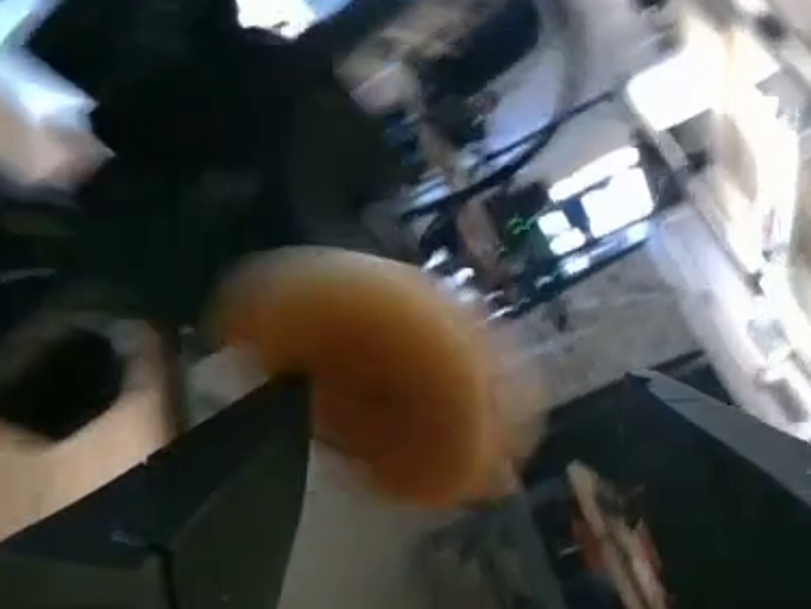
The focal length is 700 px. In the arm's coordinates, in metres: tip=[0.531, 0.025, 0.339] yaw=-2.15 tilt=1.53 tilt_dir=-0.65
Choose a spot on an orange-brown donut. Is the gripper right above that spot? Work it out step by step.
Orange-brown donut: at (374, 391)
Where the gripper would land: (385, 462)
Error right in the image ≈ -0.010 m
Error up in the image ≈ 0.006 m
Image right, in the arm's axes = (cos(yaw), sin(yaw)) = (cos(-2.15), sin(-2.15)) = (-0.547, -0.837)
Image up, in the arm's axes = (-sin(yaw), cos(yaw)) = (0.837, -0.547)
Move = error right × image right + error up × image up = -0.010 × (-0.547, -0.837) + 0.006 × (0.837, -0.547) = (0.010, 0.005) m
Target = tip + move = (0.531, 0.025) + (0.010, 0.005) = (0.541, 0.030) m
Distance to move = √(0.010² + 0.005²) = 0.011 m
Lined up (within 0.02 m)? 0.011 < 0.02, so yes
